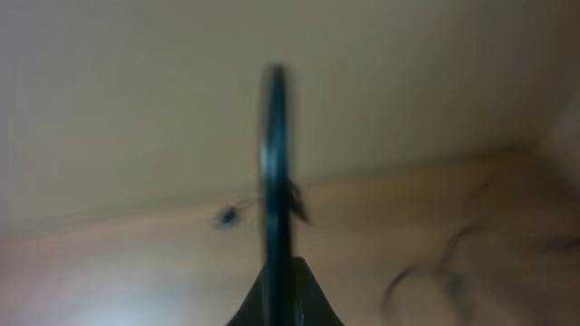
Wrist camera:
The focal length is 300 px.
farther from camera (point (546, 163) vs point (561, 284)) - Point (546, 163).
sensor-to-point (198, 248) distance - 62 cm.
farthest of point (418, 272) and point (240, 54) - Point (418, 272).
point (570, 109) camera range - 58 cm.
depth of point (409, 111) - 57 cm.
